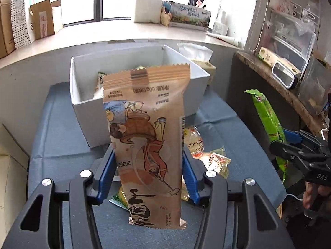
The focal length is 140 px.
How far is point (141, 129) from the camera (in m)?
0.10
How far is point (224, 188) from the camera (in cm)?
6.2
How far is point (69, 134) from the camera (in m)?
0.28
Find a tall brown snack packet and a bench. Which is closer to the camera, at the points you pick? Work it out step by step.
Tall brown snack packet: at (149, 142), depth ≈ 9.9 cm
Bench: at (60, 135), depth ≈ 28.0 cm
Compare the depths: 9.9 < 28.0
Answer: tall brown snack packet
